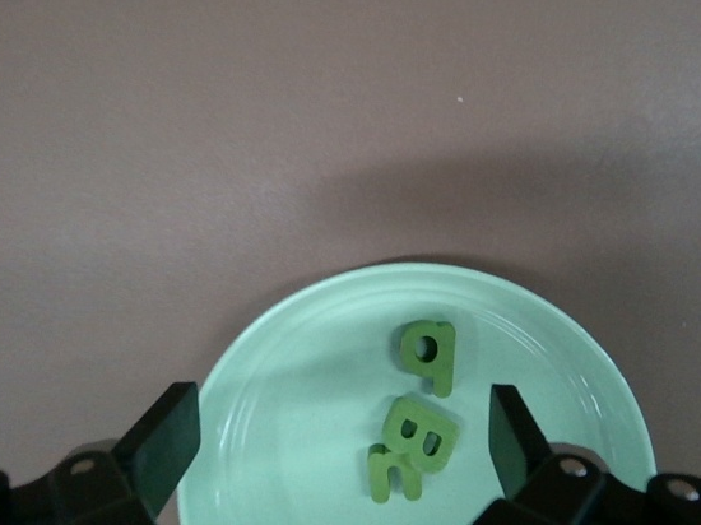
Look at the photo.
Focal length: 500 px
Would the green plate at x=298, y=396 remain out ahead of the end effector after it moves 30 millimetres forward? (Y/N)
Y.

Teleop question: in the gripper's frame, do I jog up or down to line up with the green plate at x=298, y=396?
Down.

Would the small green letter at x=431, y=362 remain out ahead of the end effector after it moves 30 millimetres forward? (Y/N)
Y.

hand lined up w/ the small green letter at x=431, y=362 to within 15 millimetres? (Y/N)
N.

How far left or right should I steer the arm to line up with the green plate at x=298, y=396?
Left 25 millimetres.

